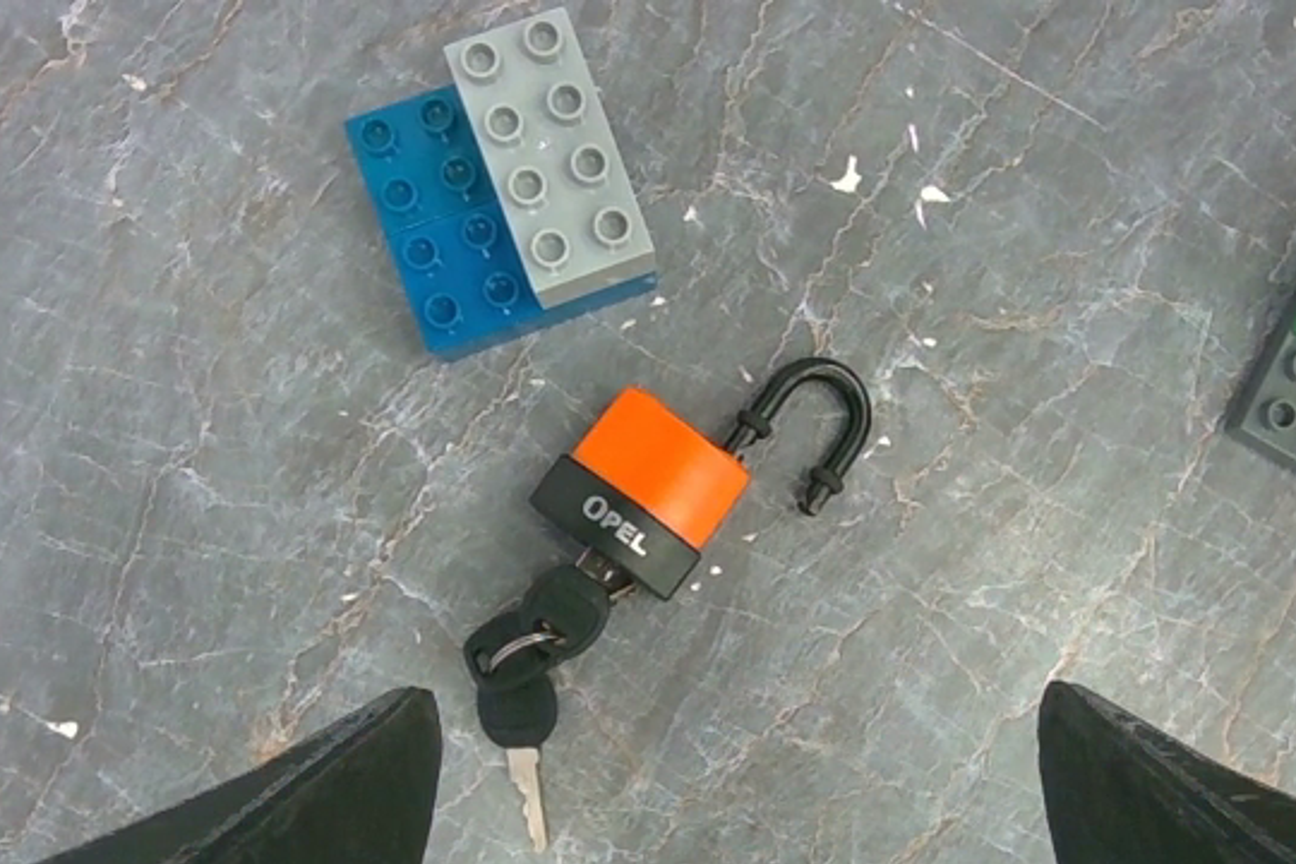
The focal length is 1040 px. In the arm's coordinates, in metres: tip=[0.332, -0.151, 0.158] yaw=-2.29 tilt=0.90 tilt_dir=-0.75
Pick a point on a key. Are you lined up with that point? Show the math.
Key: at (517, 709)
Going straight down, the gripper lands at: (720, 653)
Gap right in the picture ≈ -0.056 m
Gap up in the picture ≈ -0.015 m
Picture right, in the arm's axes = (cos(yaw), sin(yaw)) = (cos(-2.29), sin(-2.29)) = (-0.659, -0.752)
Picture up, in the arm's axes = (-sin(yaw), cos(yaw)) = (0.752, -0.659)
Move = gap right × picture right + gap up × picture up = -0.056 × (-0.659, -0.752) + (-0.015) × (0.752, -0.659) = (0.026, 0.052) m
New position = tip + move = (0.332, -0.151) + (0.026, 0.052) = (0.358, -0.099) m
Length of the move = √(0.026² + 0.052²) = 0.058 m
Lined up (within 0.02 m)? 0.058 ≥ 0.02, so no
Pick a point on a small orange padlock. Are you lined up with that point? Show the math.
Small orange padlock: at (644, 490)
Going straight down, the gripper lands at: (720, 653)
Gap right in the picture ≈ -0.020 m
Gap up in the picture ≈ 0.044 m
Picture right, in the arm's axes = (cos(yaw), sin(yaw)) = (cos(-2.29), sin(-2.29)) = (-0.659, -0.752)
Picture up, in the arm's axes = (-sin(yaw), cos(yaw)) = (0.752, -0.659)
Move = gap right × picture right + gap up × picture up = -0.020 × (-0.659, -0.752) + 0.044 × (0.752, -0.659) = (0.046, -0.014) m
New position = tip + move = (0.332, -0.151) + (0.046, -0.014) = (0.378, -0.165) m
Length of the move = √(0.046² + (-0.014)²) = 0.048 m
Lined up (within 0.02 m)? 0.048 ≥ 0.02, so no
